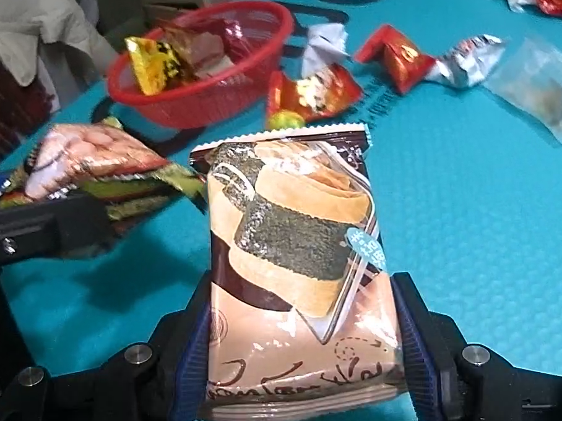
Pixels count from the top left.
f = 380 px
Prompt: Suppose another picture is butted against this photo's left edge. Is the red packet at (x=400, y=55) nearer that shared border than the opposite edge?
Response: No.

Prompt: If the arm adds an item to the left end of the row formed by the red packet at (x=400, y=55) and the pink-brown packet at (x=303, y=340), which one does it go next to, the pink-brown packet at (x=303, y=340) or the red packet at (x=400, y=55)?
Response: The pink-brown packet.

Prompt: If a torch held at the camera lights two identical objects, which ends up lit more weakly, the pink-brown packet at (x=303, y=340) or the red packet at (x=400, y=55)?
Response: The red packet.

